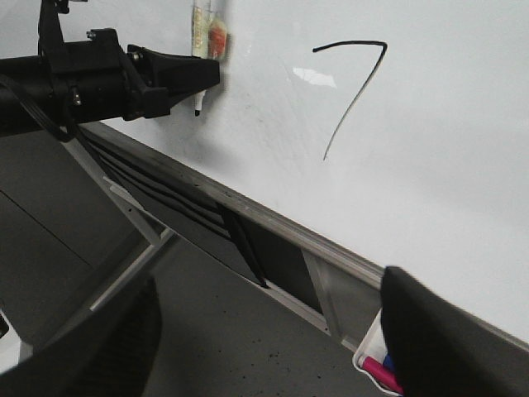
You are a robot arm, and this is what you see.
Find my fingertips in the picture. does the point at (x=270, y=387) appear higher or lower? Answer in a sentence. The point at (x=270, y=387) is lower in the picture.
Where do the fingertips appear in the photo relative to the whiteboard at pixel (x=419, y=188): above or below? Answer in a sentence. The fingertips appear below the whiteboard at pixel (x=419, y=188) in the photo.
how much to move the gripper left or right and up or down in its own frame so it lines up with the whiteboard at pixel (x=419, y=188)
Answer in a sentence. To center the whiteboard at pixel (x=419, y=188) on the tool axis, the gripper moves 4.4 inches to the right and 1.2 inches down.
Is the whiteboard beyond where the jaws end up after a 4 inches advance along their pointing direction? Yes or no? yes
